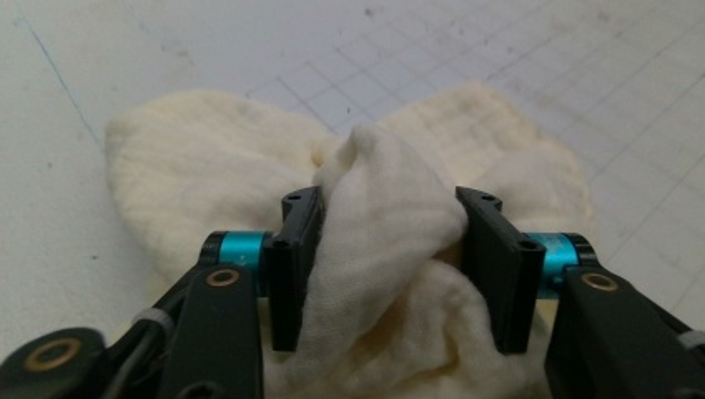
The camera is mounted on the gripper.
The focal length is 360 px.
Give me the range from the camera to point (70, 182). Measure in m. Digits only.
0.156
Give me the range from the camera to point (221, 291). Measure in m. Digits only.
0.063
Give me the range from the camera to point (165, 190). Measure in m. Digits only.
0.122
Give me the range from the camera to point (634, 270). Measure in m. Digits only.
0.133
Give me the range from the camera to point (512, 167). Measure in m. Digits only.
0.137
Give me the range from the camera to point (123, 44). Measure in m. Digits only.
0.210
